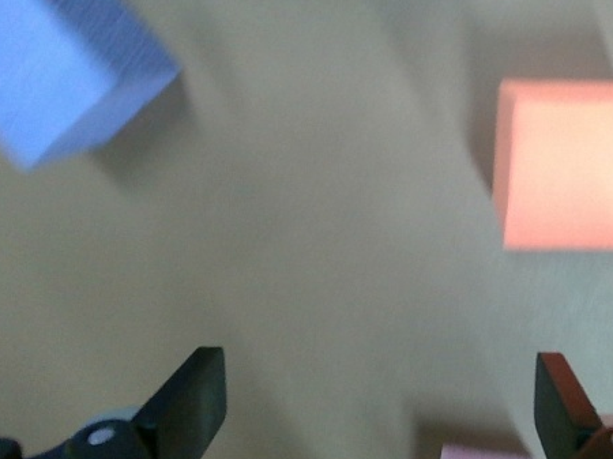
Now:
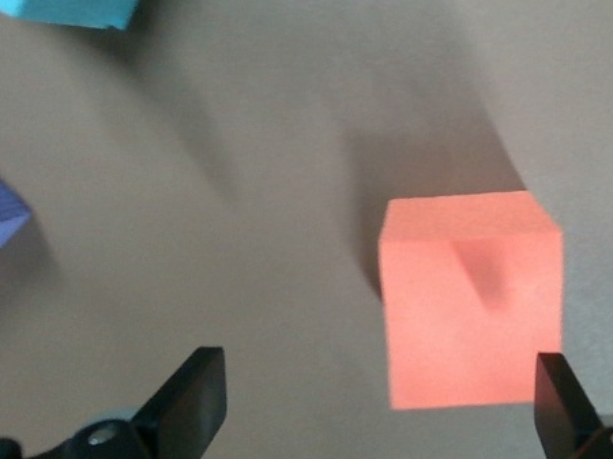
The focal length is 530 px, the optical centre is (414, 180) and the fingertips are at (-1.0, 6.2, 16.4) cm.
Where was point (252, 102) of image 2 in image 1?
out of view
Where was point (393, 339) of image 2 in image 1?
[512, 184]
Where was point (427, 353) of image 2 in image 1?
[540, 199]
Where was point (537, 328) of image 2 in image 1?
out of view
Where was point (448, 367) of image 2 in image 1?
[558, 212]
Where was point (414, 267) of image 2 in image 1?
[538, 123]
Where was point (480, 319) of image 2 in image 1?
[589, 172]
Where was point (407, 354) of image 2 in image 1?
[524, 199]
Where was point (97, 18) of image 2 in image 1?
out of view
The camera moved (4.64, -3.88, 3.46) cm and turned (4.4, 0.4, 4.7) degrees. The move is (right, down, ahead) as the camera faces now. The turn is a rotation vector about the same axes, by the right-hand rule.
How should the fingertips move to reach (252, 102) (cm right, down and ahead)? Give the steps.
In image 1: out of view, so can't triangulate
Depth ≈ 22.0 cm
Right of the camera = (x - centre x) · depth / focal length = (252 - 414) · 22.0 / 530 = -6.7 cm
Down from the camera = (y - centre y) · depth / focal length = (102 - 180) · 22.0 / 530 = -3.2 cm
From the fingertips = (right, down, depth) - fingertips = (-6.7, -3.2, 22.0) - (-1.0, 6.2, 16.4) = (-5.7, -9.4, 5.6) cm
Between the fingers? no
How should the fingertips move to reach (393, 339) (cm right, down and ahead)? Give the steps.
In image 1: (512, 184)
Lens distortion: small
Corrected for the turn = (512, 184) rotated by (-4.4, -0.4, -4.7) degrees = (510, 217)
Disparity in y = 217 - 339 = -122 px
Pixels from centre = 217 - 180 = 37 px
Depth = (focal length · move down - pixels from centre · move ahead) / disparity = (530 · (-3.88) - 37 · 3.46) / (-122) = (-2056.4 - 128.02) / (-122) = -2184.42 / (-122) = 17.9 cm
Right of the camera = (x - centre x) · depth / focal length = (393 - 414) · 17.9 / 530 = -0.7 cm
Down from the camera = (y - centre y) · depth / focal length = (339 - 180) · 17.9 / 530 = 5.4 cm
From the fingertips = (right, down, depth) - fingertips = (-0.7, 5.4, 17.9) - (-1.0, 6.2, 16.4) = (0.3, -0.8, 1.5) cm
Between the fingers? no
